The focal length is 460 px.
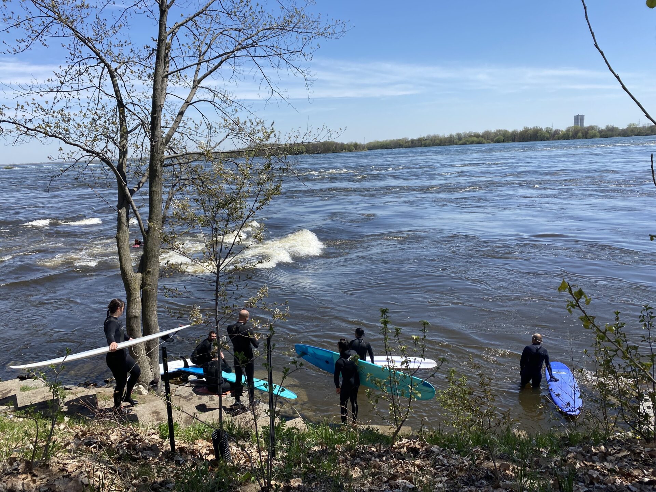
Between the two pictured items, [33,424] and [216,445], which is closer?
[216,445]

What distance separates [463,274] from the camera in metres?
16.2

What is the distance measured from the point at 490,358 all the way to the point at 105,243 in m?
20.2

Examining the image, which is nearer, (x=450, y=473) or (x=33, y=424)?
(x=450, y=473)

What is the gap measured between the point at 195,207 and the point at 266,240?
726 inches

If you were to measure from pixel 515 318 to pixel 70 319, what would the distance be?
12357 millimetres

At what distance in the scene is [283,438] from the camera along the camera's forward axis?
5520mm

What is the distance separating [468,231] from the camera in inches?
907

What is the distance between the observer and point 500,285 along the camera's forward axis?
1481cm

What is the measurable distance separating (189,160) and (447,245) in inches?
608

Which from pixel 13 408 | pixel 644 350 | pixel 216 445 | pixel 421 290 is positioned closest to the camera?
pixel 216 445

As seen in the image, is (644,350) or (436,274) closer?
(644,350)

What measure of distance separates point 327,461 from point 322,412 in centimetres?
360

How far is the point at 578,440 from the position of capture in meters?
5.29

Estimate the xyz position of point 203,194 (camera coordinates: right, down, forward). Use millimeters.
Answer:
(-1211, -497, 4488)

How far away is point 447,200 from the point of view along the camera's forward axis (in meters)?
34.6

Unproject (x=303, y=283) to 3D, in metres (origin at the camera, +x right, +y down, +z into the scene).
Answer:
(-0.88, 1.33, 16.45)

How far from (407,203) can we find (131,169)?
1111 inches

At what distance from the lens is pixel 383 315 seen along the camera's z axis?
4.75 meters

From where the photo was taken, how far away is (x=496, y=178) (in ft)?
151

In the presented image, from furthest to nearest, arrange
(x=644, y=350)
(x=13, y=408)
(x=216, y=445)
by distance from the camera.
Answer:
(x=644, y=350) > (x=13, y=408) > (x=216, y=445)

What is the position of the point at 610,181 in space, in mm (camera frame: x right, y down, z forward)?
(23216, -5316, 37906)

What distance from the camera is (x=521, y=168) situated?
55.4m
